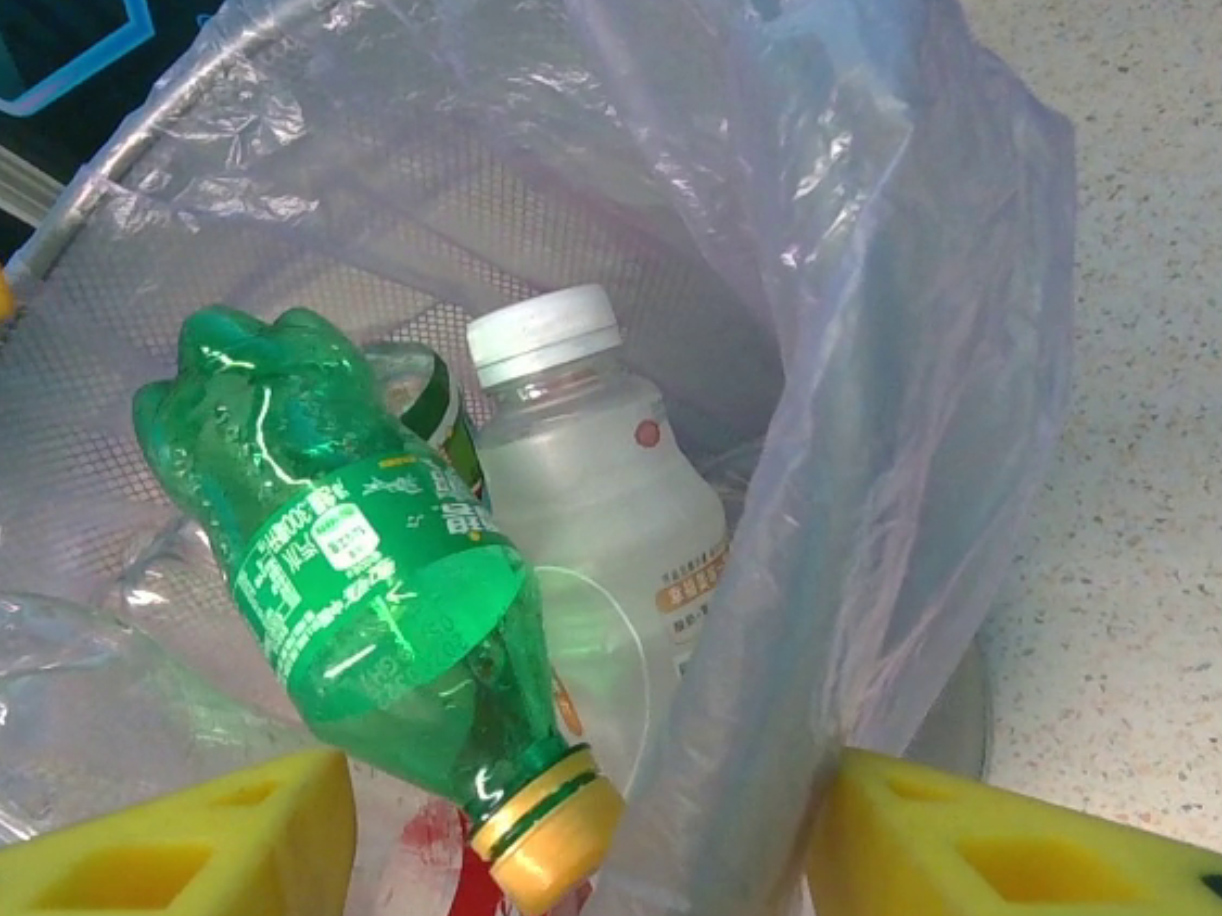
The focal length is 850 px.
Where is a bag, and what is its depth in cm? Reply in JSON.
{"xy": [812, 189], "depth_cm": 8.3}
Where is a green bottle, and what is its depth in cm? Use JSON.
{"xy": [383, 595], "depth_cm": 16.9}
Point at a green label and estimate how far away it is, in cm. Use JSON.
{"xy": [346, 543], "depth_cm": 17.3}
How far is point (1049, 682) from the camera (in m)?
0.311
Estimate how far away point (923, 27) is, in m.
0.085
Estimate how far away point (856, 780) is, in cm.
8.0
